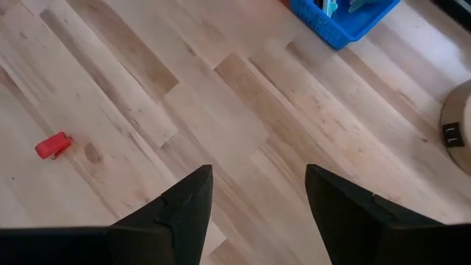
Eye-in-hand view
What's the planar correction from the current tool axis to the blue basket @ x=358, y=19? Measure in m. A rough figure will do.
0.15 m right, 0.09 m up
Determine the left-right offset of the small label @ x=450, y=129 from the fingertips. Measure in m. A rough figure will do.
0.24 m right
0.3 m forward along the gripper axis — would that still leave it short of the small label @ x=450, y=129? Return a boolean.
false
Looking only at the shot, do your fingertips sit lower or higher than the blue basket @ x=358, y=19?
lower
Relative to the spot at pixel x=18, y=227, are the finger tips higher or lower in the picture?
higher
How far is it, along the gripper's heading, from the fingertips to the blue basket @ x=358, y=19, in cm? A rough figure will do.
26 cm
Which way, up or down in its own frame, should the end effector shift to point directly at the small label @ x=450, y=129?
down
